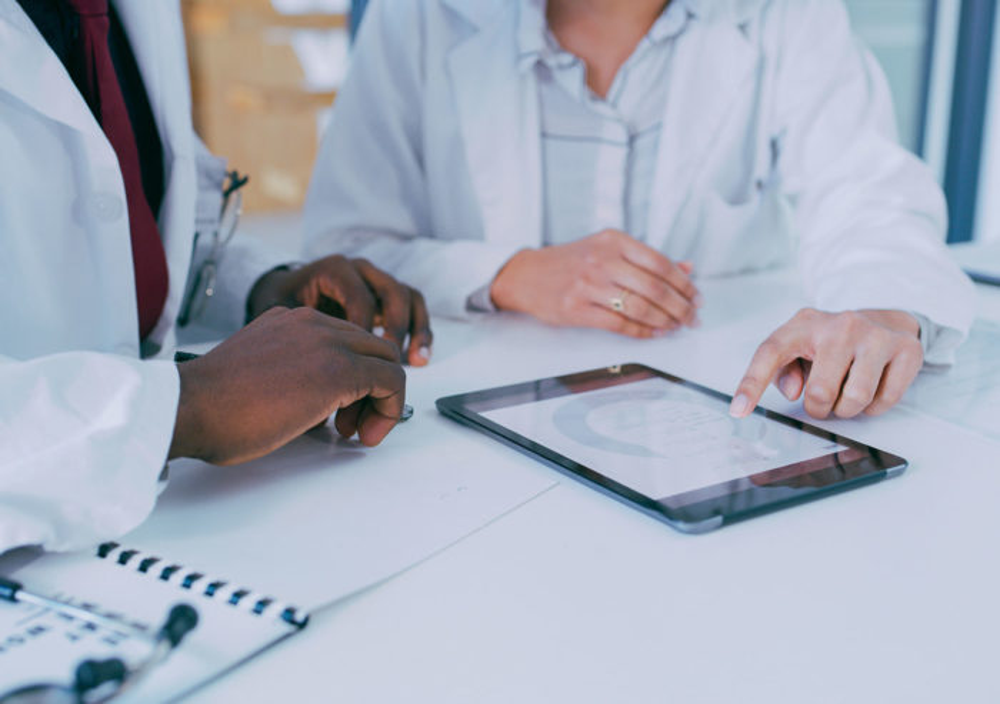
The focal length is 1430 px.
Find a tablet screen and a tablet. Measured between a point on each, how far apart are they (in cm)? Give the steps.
Tablet screen: pixel (660, 437), depth ≈ 72.5 cm
Tablet: pixel (669, 446), depth ≈ 71.2 cm
Gap across the image ≈ 0.5 cm
Depth gap = 72.5 − 71.2 = 1.3 cm
Total distance = √(gap across the image² + depth gap²) = √(0.5² + 1.3²) = 1.4 cm
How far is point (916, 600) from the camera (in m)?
0.591
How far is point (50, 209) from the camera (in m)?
0.839
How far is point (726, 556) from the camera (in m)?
0.619
